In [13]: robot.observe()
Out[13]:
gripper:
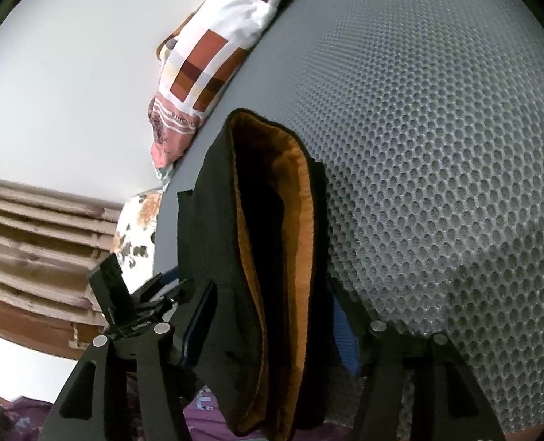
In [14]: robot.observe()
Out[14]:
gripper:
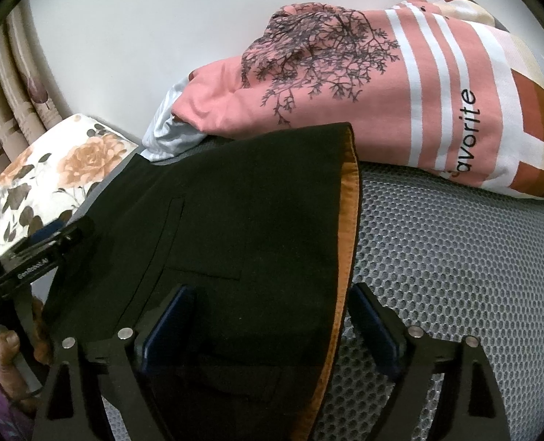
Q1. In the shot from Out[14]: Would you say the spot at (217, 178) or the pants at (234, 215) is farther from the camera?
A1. That would be the spot at (217, 178).

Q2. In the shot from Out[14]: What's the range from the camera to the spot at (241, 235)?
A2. Depth: 12.3 cm.

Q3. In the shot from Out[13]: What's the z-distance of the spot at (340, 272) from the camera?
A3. Around 12.6 cm.

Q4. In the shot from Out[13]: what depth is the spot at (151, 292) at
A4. I'd estimate 30.1 cm.

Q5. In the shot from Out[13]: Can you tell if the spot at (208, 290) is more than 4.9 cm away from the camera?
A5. yes

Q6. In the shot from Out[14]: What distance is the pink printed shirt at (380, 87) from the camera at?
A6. Maybe 11.6 cm.

